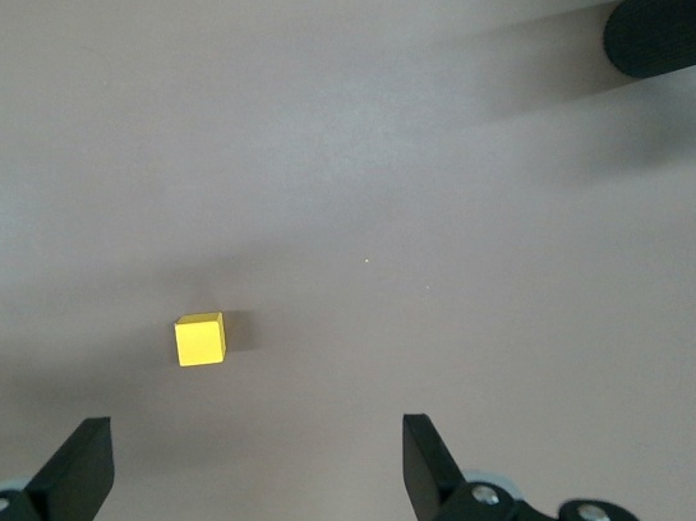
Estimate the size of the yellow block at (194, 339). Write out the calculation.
Physical span ≈ 5.6 cm
Edges: (176, 341), (224, 336)
Span in pixels = sqrt((224 - 176)^2 + (341 - 336)^2) = 48 px
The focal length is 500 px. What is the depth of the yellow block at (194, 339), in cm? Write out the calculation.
Distance = focal length * physical span / span in pixels = 500 * 5.6 / 48 = 58.3 cm
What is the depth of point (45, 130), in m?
0.576
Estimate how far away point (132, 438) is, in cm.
62.2
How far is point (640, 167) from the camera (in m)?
0.581
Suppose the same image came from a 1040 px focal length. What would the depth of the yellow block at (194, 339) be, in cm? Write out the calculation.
Distance = focal length * physical span / span in pixels = 1040 * 5.6 / 48 = 121.3 cm
